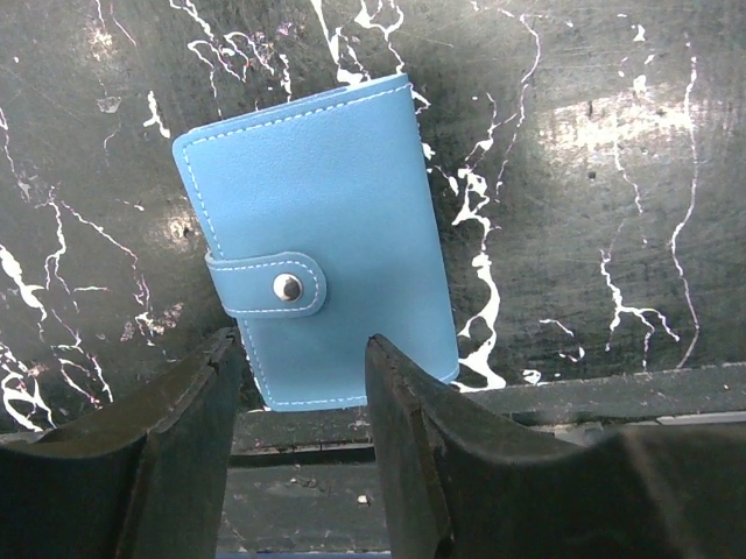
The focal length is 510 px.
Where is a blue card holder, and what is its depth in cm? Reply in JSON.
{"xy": [304, 175], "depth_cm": 14.9}
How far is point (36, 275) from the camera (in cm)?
21.9
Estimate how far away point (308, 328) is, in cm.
17.0
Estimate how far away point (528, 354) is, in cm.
19.0
